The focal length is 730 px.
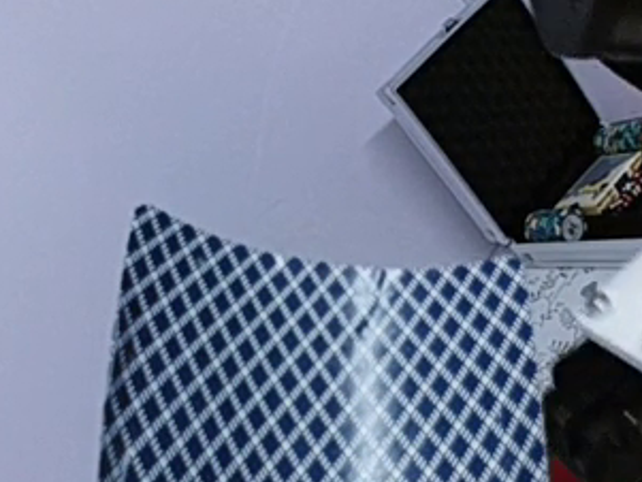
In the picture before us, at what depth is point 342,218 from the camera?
0.746 m

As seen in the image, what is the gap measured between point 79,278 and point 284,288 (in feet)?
1.807

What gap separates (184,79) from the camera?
27.06 inches

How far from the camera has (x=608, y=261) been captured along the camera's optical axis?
0.616 metres

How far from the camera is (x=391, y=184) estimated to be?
781 millimetres

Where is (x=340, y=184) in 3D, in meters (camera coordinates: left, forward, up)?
(-0.020, 0.750, 0.058)

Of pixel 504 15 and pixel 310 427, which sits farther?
pixel 504 15

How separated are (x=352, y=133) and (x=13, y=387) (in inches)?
16.70

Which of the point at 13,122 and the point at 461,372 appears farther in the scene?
the point at 13,122

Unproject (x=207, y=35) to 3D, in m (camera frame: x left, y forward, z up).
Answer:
(0.113, 0.706, 0.207)

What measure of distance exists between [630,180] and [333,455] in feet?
2.194

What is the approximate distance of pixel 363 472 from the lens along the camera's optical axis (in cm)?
8.6

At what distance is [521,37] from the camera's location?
73.3 cm

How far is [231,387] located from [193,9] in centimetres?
67.4

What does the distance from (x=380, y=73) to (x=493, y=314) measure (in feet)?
2.389

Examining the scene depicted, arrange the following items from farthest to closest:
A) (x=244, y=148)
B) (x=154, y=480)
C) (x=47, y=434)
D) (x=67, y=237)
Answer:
(x=244, y=148) > (x=67, y=237) > (x=47, y=434) > (x=154, y=480)

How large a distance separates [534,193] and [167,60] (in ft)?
1.308

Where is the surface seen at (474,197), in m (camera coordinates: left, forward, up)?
(-0.153, 0.717, 0.045)

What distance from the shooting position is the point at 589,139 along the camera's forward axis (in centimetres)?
78.0

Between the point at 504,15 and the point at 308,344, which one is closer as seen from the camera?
the point at 308,344

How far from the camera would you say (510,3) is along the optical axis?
0.726m

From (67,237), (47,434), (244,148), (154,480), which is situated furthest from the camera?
(244,148)

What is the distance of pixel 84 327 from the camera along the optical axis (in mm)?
607
